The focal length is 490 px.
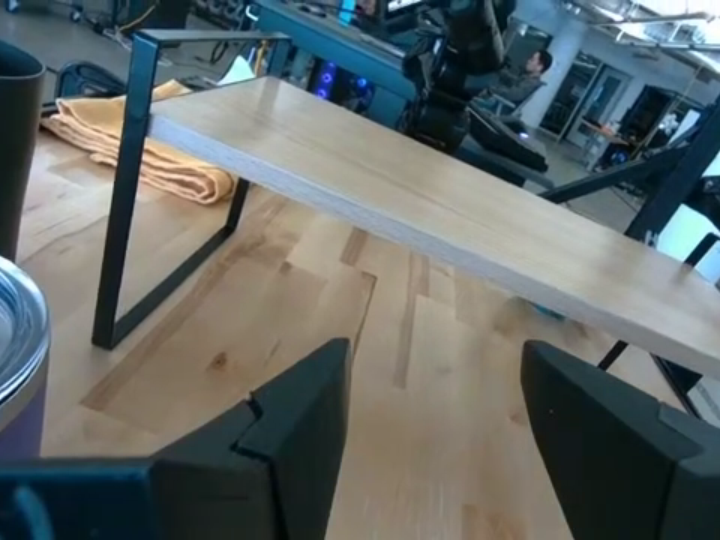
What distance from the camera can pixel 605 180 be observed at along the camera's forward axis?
2.372ft

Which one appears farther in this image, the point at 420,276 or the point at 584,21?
the point at 584,21

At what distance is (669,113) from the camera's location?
2968 millimetres

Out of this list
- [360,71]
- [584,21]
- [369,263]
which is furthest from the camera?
[584,21]

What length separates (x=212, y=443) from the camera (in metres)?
0.06

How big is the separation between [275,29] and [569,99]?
9.158ft

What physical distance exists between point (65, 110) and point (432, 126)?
0.46 m

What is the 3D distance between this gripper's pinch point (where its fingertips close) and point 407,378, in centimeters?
28.0

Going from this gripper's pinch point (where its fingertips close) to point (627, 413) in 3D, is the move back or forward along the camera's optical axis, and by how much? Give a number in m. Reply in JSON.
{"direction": "back", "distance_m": 0.041}

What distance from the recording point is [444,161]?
386mm

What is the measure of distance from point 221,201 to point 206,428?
0.47 m

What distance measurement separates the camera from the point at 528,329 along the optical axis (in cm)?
52.5

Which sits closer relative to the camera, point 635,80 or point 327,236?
point 327,236

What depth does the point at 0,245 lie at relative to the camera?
12.38 inches

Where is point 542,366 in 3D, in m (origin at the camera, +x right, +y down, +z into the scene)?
(0.035, 0.019, 0.091)

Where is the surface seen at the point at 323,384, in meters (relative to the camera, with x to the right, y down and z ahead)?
(-0.006, 0.019, 0.082)

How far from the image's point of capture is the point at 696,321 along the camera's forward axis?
0.963 ft

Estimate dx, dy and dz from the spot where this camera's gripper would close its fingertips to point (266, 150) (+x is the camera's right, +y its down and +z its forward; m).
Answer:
(-0.066, -0.081, 0.145)

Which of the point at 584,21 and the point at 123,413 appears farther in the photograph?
the point at 584,21

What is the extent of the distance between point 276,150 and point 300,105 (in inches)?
4.67

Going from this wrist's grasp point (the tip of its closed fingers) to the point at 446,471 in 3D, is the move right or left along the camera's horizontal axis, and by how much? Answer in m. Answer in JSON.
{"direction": "right", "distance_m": 0.038}

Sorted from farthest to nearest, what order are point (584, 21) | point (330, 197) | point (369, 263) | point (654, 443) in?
1. point (584, 21)
2. point (369, 263)
3. point (330, 197)
4. point (654, 443)

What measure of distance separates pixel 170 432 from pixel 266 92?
236 mm

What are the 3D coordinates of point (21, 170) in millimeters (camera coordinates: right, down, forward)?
(-196, -58, 295)

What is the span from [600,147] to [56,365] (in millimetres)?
3542

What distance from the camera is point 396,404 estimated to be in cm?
34.8

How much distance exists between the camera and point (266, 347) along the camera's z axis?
1.129 ft
